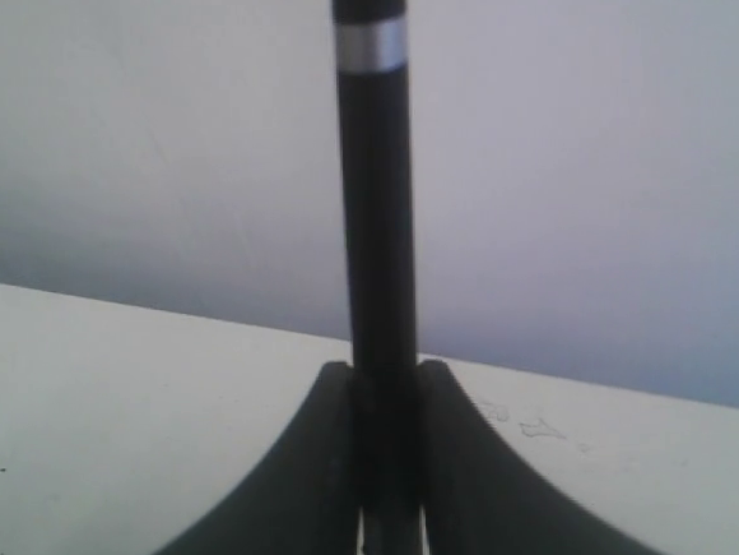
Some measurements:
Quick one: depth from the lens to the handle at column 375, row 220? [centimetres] Looks like 8.5 cm.
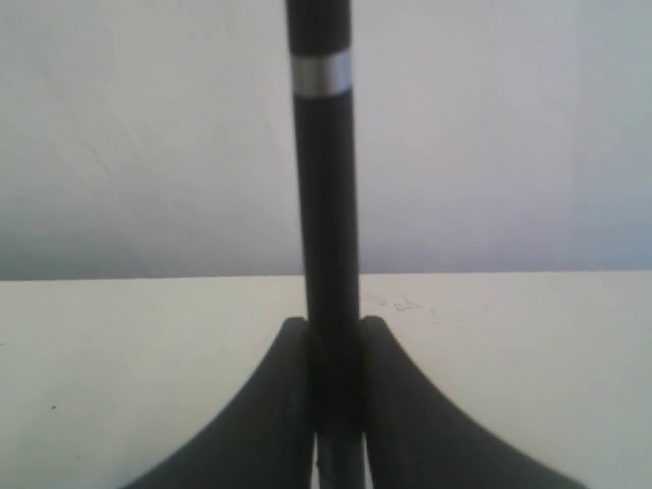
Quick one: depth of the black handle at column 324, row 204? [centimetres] Looks like 8.4 cm.
